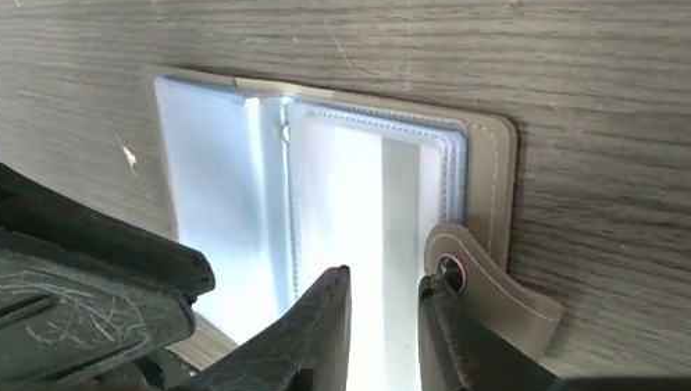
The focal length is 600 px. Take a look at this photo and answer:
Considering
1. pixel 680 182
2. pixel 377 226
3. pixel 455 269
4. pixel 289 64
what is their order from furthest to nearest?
pixel 289 64
pixel 377 226
pixel 455 269
pixel 680 182

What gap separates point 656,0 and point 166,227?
22.3 cm

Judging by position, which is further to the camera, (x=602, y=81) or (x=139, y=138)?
(x=139, y=138)

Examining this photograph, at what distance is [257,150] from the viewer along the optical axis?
193 millimetres

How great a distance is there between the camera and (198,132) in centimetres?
21.4

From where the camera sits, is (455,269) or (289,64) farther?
(289,64)

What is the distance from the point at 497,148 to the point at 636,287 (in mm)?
44

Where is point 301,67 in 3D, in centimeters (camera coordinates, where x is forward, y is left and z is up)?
(18.5, 1.3, 3.9)

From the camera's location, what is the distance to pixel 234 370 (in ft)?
0.282

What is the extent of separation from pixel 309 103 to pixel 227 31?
5.0cm

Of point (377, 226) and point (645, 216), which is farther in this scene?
point (377, 226)

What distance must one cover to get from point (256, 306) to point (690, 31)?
0.539ft

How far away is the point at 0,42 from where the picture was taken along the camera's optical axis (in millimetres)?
366

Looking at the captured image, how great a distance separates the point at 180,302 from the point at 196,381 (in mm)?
88

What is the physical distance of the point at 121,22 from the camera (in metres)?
0.257

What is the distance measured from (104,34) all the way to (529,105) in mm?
205

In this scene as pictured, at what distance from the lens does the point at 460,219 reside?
0.494 feet

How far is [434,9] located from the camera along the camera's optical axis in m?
0.146

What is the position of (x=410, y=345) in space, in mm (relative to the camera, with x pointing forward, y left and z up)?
(172, -19, -43)

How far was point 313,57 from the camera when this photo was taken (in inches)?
7.10

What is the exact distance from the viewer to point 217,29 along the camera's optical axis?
21.1 centimetres

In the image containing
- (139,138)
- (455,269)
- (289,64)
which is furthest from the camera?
(139,138)

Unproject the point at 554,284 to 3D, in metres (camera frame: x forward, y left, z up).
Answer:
(0.140, -0.050, -0.021)
